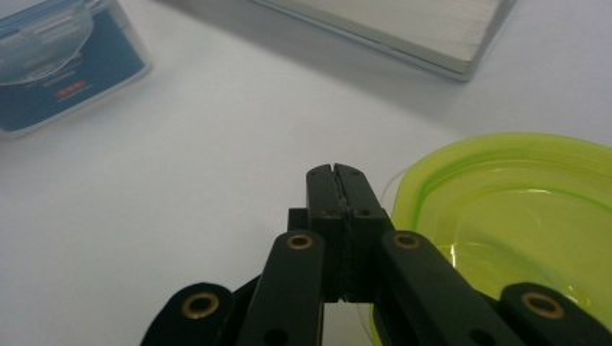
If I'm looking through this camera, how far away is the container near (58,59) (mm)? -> 188 mm from the camera.
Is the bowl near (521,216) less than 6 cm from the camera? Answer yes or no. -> No
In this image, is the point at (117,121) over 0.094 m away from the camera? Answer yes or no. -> Yes
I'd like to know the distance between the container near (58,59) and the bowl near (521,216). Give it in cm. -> It comes to 26.7 cm.
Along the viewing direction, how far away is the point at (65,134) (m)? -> About 0.215 m from the camera.
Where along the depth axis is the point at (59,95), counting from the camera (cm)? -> I'd say 20.8 cm.
